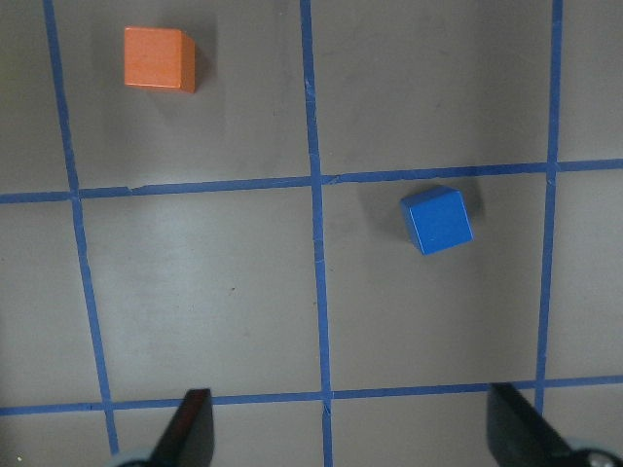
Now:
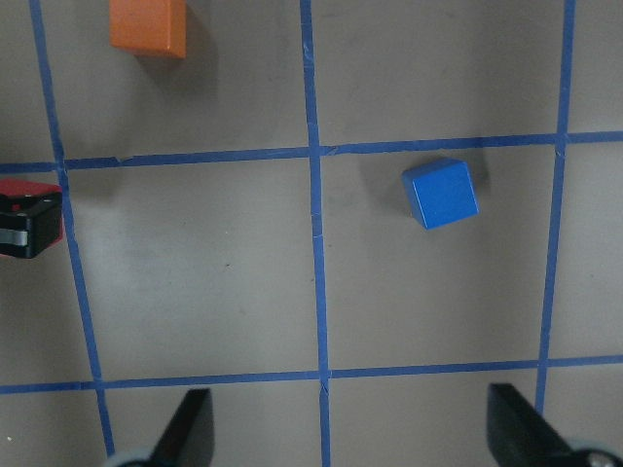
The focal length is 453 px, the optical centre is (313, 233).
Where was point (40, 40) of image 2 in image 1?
[58, 78]
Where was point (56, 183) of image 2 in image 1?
[71, 211]
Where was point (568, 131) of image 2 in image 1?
[558, 160]
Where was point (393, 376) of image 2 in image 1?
[394, 396]
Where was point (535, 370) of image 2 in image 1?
[533, 390]
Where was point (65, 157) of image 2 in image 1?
[80, 186]
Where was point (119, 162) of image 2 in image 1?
[130, 191]
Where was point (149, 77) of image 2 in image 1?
[160, 111]
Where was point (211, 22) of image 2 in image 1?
[219, 61]
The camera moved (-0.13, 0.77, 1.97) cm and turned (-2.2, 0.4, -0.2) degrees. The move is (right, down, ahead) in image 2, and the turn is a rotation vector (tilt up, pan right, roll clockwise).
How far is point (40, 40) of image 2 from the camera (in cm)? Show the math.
In image 1: (58, 78)
Lens distortion: small
With the camera's turn undone = (58, 78) rotated by (2.2, -0.4, 0.2) degrees = (51, 57)
Parallax in y = 57 - 40 = 17 px
Pixels from centre = 57 - 233 = -176 px
Depth = (focal length × move down - pixels from centre × move ahead) / parallax = (453 × 0.77 - (-176) × 1.97) / 17 = (348.81 - (-346.72)) / 17 = 695.53 / 17 = 40.9 cm
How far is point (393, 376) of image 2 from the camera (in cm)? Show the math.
In image 1: (394, 396)
Lens distortion: small
With the camera's turn undone = (394, 396) rotated by (2.2, -0.4, 0.2) degrees = (389, 377)
Parallax in x = 389 - 393 = -4 px, too small to triangulate
Depth ≈ 49.2 cm
